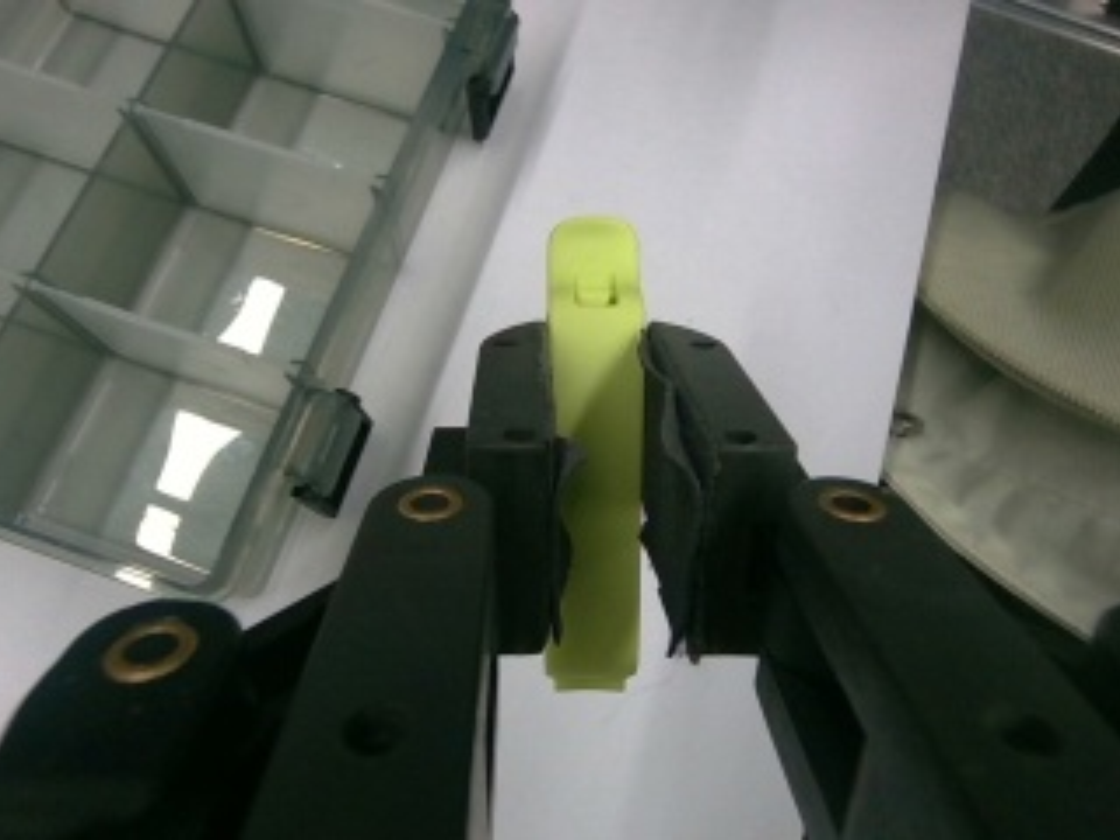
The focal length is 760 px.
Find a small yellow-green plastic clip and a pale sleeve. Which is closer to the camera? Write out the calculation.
Small yellow-green plastic clip: pixel (593, 435), depth ≈ 9.7 cm
Pale sleeve: pixel (1100, 383), depth ≈ 23.2 cm
Comparison: 9.7 < 23.2
Closer to the camera: small yellow-green plastic clip
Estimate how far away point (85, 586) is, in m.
0.18
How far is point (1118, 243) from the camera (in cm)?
26.0
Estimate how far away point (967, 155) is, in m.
0.99
